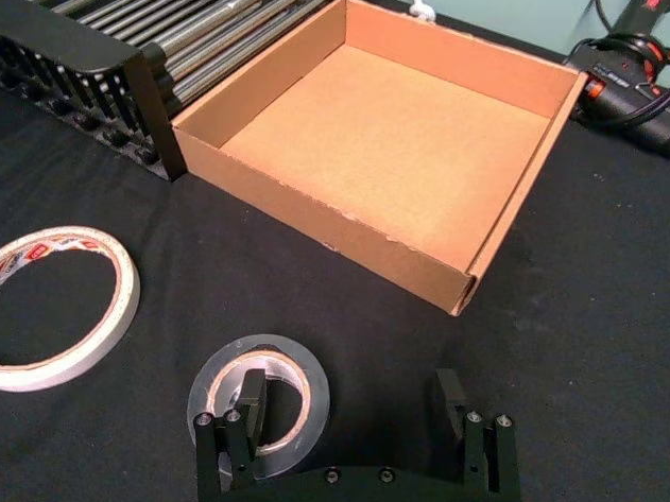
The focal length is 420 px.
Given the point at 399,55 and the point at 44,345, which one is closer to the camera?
the point at 44,345

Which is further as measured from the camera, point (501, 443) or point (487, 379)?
point (487, 379)

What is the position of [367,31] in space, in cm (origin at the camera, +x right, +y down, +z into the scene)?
(2.8, -18.7, 35.6)

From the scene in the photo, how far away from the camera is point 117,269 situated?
0.227 metres

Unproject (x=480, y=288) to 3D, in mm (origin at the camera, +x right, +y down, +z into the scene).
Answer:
(81, 21, 232)

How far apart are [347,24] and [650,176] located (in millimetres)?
263

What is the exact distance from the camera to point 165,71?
0.238 m

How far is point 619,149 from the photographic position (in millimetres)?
298

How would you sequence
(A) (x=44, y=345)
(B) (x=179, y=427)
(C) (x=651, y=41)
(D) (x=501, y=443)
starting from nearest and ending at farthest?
(D) (x=501, y=443) → (B) (x=179, y=427) → (A) (x=44, y=345) → (C) (x=651, y=41)

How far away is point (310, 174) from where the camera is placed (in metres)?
0.281

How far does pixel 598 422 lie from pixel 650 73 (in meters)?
0.247

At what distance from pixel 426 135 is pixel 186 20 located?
0.247 m

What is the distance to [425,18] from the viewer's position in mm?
390

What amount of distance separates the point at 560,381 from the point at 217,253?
0.639ft

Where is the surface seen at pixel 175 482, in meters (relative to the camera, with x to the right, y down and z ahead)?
(-0.068, 0.099, 0.176)

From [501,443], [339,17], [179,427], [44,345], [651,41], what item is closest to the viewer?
[501,443]

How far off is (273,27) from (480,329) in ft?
0.819

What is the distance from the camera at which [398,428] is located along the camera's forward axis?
0.189 meters

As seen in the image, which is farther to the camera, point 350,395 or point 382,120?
point 382,120

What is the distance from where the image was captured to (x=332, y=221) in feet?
0.736

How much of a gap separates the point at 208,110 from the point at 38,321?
6.16 inches

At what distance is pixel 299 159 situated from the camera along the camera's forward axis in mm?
289

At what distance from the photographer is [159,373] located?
0.204 metres
